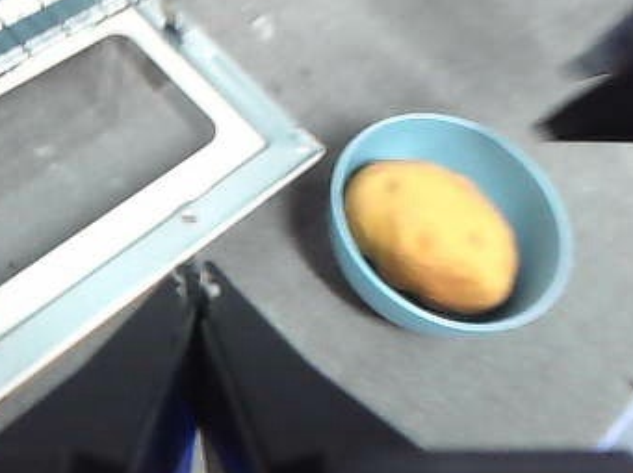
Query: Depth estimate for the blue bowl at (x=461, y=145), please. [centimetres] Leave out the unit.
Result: 47
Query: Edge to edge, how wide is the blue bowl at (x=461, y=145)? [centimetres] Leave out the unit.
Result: 12
